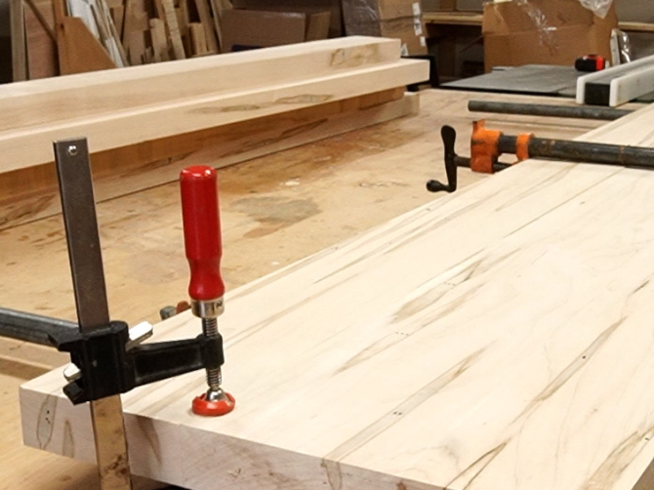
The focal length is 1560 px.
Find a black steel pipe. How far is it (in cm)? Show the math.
Position in the image: (548, 110)
Opposite edges: (467, 105), (631, 112)
Size in pixels = sqrt((631 - 467)**2 + (112 - 105)**2) = 164 px
Real size ~ 32.8 cm
Distance = focal length * real size / size in pixels = 1560 * 32.8 / 164 = 312.0 cm
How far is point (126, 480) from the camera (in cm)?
135.4
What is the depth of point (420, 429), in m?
1.33
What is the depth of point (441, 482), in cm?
124.4
